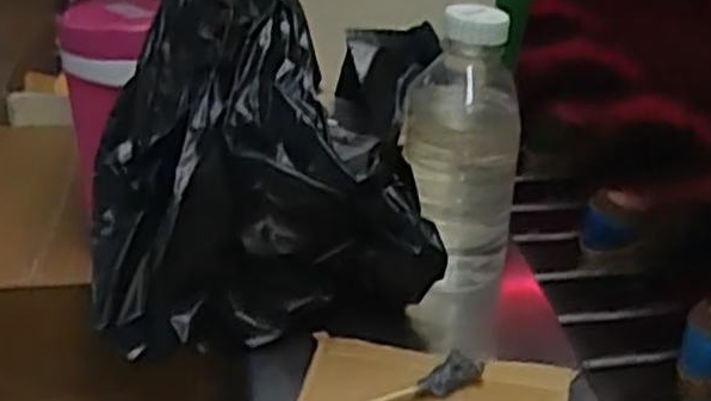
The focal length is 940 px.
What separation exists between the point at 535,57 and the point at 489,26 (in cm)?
65.3

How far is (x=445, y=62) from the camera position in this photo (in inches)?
27.87

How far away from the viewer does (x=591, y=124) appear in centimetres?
101.9

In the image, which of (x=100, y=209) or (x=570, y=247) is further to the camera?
(x=570, y=247)

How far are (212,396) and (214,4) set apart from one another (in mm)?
421

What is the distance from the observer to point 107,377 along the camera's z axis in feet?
3.07

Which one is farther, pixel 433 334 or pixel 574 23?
pixel 574 23

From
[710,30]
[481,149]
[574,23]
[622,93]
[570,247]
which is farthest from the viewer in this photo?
[710,30]

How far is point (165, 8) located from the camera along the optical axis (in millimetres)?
712

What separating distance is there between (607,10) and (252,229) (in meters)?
0.81

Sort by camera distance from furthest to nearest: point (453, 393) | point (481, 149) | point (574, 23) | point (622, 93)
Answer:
point (574, 23) → point (622, 93) → point (481, 149) → point (453, 393)

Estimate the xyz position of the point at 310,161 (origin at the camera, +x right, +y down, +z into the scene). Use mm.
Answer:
(-28, -25, 618)

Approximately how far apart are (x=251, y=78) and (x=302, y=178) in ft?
0.24

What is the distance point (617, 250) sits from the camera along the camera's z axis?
0.87 metres

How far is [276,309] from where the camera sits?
0.66m

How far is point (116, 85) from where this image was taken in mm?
801

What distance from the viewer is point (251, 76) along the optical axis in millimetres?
625

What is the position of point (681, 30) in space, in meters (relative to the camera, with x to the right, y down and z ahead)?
(0.500, -0.261, 1.394)

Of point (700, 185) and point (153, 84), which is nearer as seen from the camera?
point (153, 84)

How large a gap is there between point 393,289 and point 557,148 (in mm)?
428

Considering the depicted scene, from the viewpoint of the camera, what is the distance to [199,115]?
62.9cm

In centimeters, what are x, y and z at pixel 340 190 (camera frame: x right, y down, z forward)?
(-0.9, -0.7, 61.9)

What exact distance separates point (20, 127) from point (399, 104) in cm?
62.3
